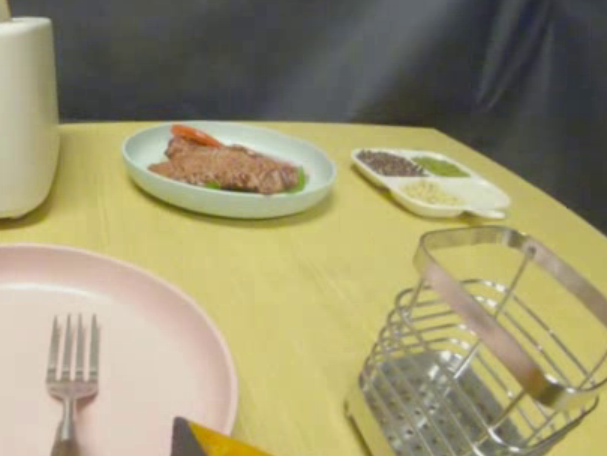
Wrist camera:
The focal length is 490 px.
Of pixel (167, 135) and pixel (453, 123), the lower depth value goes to pixel (167, 135).
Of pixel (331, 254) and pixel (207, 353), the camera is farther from pixel (331, 254).
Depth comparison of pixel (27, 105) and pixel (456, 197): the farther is pixel (456, 197).
